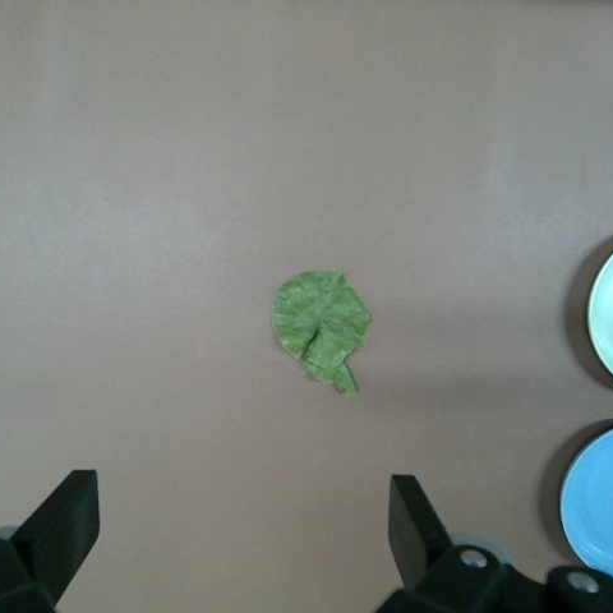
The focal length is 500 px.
Taken left-right from the claw, the wrinkly green lettuce near [321, 319] is located 6.2cm right.
The camera sees the wrinkly green lettuce near [321, 319] at a depth of 57.4cm.
In image space, the end effector points at the wrinkly green lettuce near [321, 319] after moving up.
